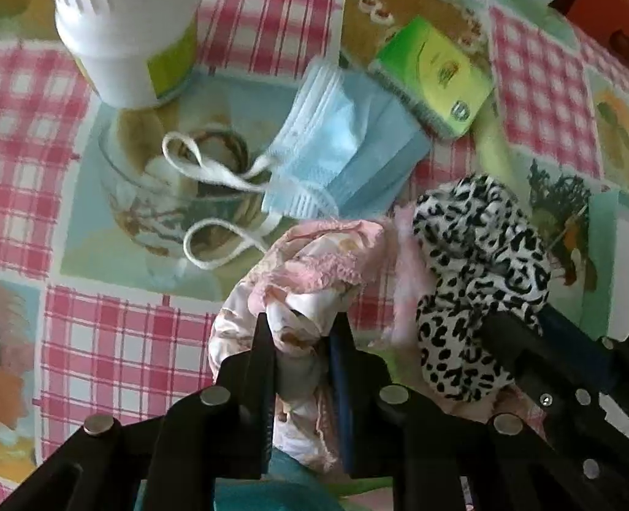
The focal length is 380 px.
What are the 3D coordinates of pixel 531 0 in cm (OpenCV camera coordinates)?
(20.0, -22.3, 23.9)

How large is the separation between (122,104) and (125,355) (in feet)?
0.38

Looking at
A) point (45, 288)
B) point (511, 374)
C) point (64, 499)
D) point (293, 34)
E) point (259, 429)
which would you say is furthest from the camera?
point (293, 34)

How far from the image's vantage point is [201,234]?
0.541 feet

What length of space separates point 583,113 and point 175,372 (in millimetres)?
351

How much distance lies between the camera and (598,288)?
0.21 metres

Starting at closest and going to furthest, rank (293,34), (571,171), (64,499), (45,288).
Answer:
(64,499), (45,288), (293,34), (571,171)

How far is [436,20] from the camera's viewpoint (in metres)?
0.21

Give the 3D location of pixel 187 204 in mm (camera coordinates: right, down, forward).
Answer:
(-58, -23, 165)

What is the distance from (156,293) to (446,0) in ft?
0.86

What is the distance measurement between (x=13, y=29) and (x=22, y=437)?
227 millimetres

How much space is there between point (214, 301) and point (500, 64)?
9.62 inches

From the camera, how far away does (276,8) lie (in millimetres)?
180

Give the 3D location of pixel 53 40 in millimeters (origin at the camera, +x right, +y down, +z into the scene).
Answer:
(-144, -117, 146)

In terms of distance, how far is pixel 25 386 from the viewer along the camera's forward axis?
5.32 inches

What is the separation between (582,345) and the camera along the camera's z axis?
0.12 m

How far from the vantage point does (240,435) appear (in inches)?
2.90

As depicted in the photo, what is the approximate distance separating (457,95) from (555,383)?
14.8 cm

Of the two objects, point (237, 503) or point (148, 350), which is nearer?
point (237, 503)

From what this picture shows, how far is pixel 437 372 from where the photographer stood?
0.429 ft

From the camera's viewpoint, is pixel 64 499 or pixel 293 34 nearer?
pixel 64 499

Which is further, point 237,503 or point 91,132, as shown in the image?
point 91,132

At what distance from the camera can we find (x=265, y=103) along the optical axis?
0.582ft
